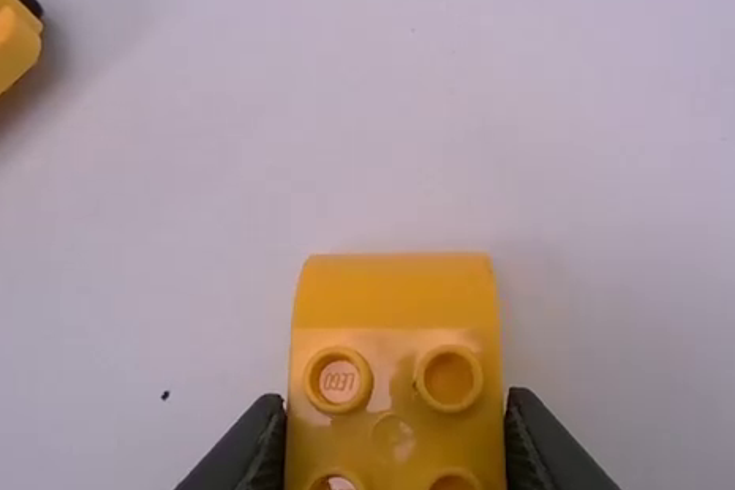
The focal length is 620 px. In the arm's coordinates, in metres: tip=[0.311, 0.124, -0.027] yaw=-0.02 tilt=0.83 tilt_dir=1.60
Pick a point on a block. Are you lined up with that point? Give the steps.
Block: at (394, 446)
Where the gripper would land if it went straight down: (398, 427)
Gap right in the image: about 0.000 m
Gap up in the image: about -0.002 m
Image right, in the arm's axes = (cos(yaw), sin(yaw)) = (cos(-0.02), sin(-0.02)) = (1.000, -0.020)
Image up, in the arm's axes = (-sin(yaw), cos(yaw)) = (0.020, 1.000)
Move = gap right * image right + gap up * image up = 0.000 * (1.000, -0.020) + (-0.002) * (0.020, 1.000) = (0.000, -0.002) m
Target = tip + move = (0.311, 0.124) + (0.000, -0.002) = (0.311, 0.122) m
Distance to move = sqrt(0.000^2 + (-0.002)^2) = 0.002 m
Lined up (within 0.02 m)? 0.002 < 0.02, so yes
